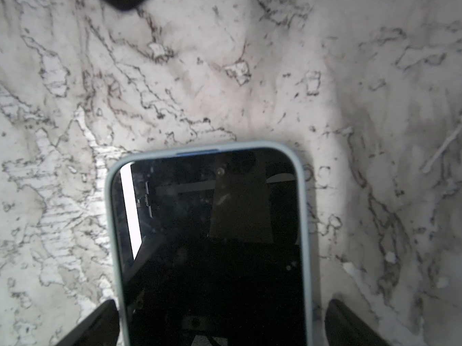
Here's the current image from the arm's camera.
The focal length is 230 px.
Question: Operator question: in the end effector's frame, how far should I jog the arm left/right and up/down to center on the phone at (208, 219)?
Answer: left 0.2in; up 1.5in

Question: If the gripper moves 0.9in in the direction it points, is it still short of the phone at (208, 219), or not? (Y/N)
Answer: N

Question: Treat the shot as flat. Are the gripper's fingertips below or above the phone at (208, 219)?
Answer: below

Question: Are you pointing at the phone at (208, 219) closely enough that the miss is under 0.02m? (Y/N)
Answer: N

